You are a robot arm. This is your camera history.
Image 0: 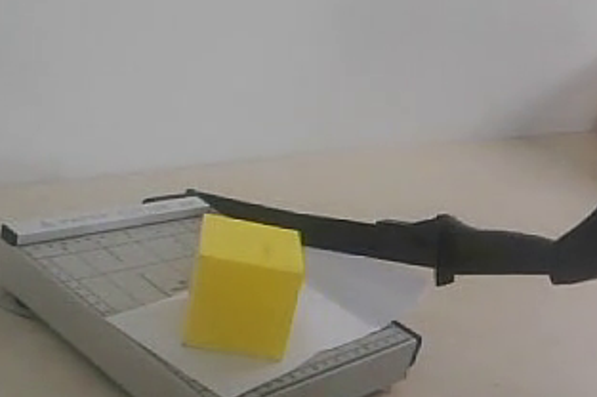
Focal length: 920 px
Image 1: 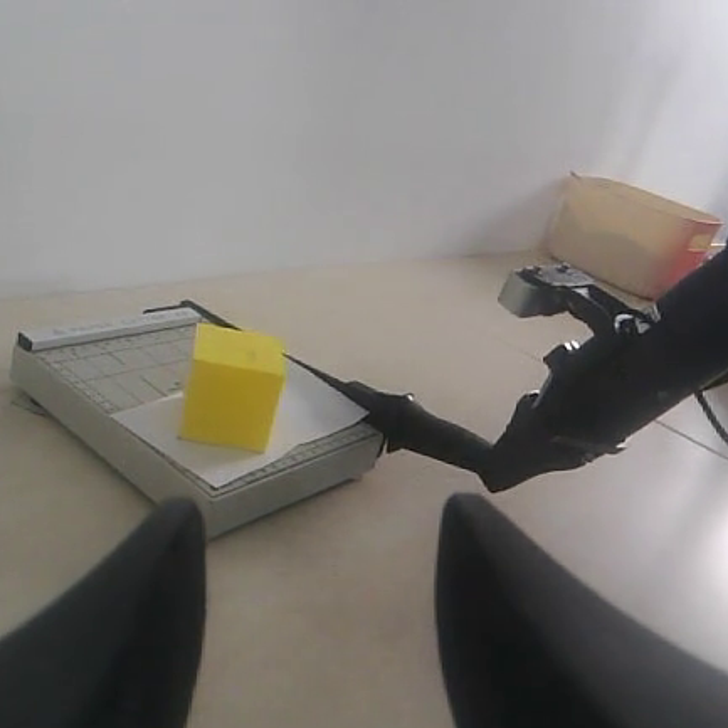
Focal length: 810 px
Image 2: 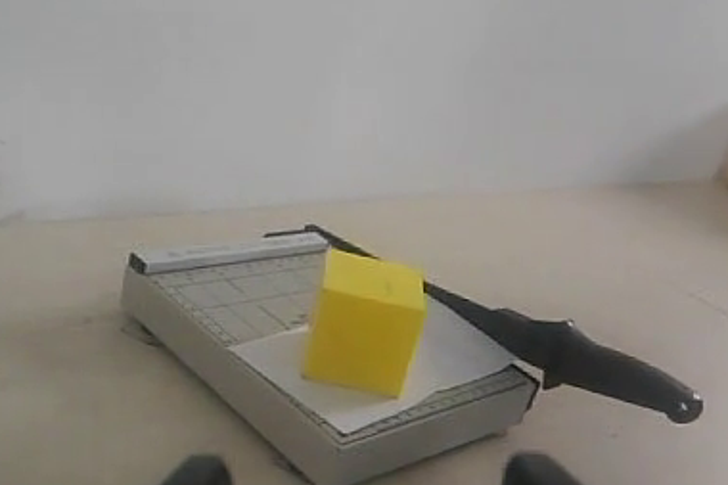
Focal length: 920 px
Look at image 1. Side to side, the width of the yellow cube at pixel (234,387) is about 2.3 inches.
